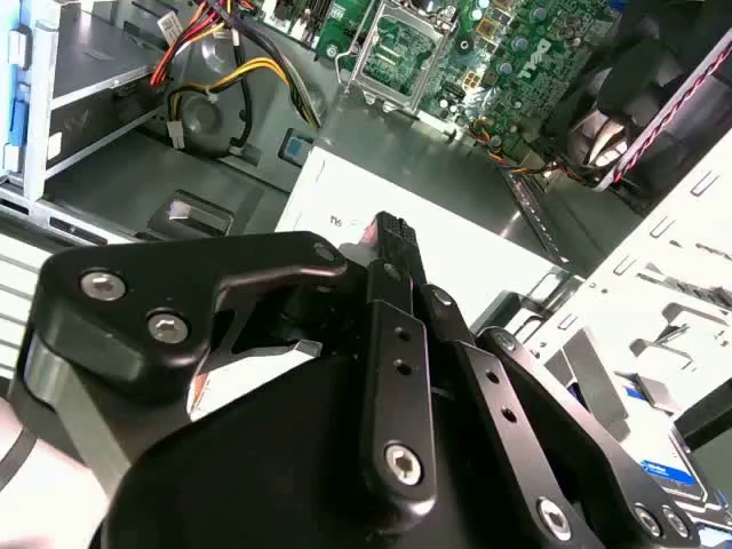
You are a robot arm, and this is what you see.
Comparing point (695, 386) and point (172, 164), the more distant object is point (695, 386).
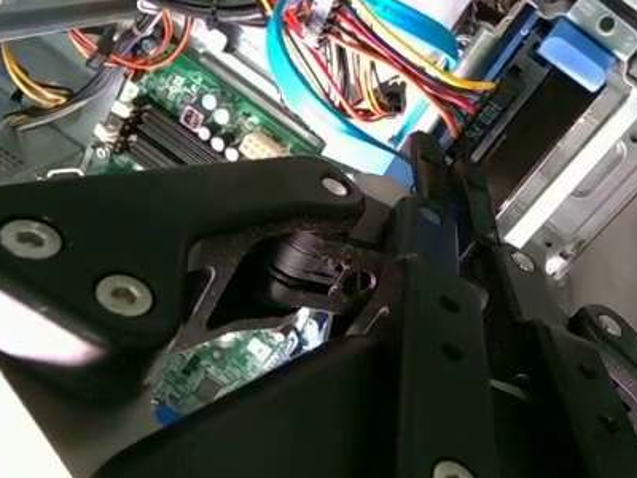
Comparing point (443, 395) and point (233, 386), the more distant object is point (233, 386).
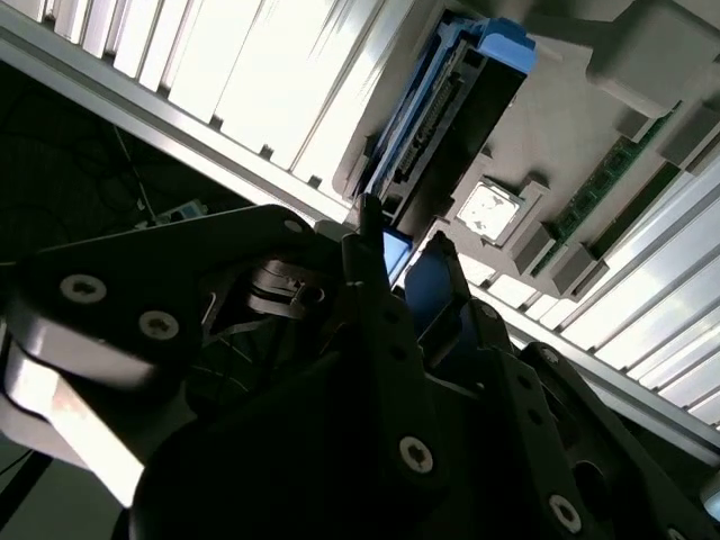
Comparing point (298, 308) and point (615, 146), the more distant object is point (615, 146).
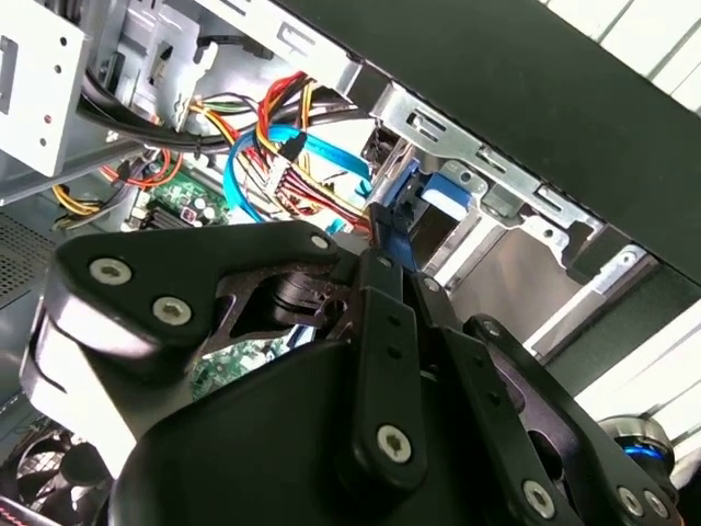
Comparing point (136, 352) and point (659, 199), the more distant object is point (659, 199).
